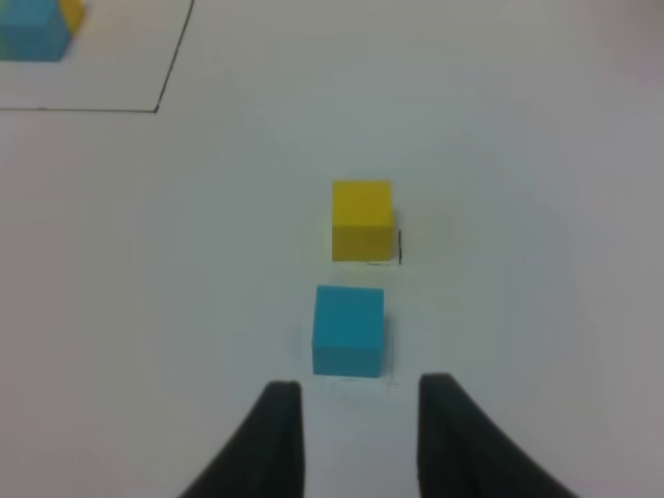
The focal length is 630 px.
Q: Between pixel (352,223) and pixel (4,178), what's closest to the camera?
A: pixel (352,223)
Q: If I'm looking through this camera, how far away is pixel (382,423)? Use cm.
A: approx. 37.2 cm
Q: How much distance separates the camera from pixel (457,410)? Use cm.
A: approx. 10.0 cm
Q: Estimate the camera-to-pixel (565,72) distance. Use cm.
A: approx. 58.7 cm
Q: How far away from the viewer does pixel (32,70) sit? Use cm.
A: approx. 57.0 cm
